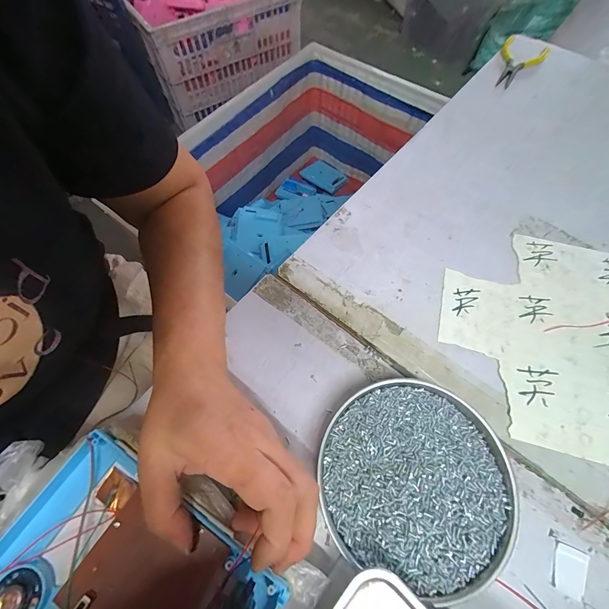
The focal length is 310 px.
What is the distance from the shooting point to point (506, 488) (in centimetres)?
22.0

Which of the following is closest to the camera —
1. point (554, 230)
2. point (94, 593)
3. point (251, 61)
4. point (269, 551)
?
point (269, 551)

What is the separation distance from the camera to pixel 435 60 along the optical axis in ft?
4.98

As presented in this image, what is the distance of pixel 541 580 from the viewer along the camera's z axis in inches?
8.44

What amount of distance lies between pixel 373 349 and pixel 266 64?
1560mm

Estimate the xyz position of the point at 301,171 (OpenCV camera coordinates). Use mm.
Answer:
(-12, -545, 1275)

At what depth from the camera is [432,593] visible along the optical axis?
19.6 centimetres

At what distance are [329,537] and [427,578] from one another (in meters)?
0.07

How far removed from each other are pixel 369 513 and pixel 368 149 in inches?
44.46

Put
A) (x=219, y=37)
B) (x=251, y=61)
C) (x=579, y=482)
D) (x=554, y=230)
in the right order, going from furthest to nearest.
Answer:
(x=251, y=61)
(x=219, y=37)
(x=554, y=230)
(x=579, y=482)

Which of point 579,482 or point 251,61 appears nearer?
point 579,482

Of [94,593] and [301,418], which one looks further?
[301,418]

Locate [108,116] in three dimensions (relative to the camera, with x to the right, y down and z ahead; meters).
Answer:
(-0.137, -0.131, 0.216)

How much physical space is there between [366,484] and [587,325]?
0.25 metres

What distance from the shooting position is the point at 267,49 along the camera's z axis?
53.05 inches

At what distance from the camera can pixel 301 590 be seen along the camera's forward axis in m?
0.19

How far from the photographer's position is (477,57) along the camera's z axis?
1.57 meters

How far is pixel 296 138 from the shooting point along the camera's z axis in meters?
1.28

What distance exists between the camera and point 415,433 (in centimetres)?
24.7

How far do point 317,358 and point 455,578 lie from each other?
17.5 cm

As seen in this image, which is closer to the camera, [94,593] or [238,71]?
[94,593]

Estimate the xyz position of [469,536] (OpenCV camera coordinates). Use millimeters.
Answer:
(112, 158, 211)

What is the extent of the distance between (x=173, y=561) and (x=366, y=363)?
0.638 feet
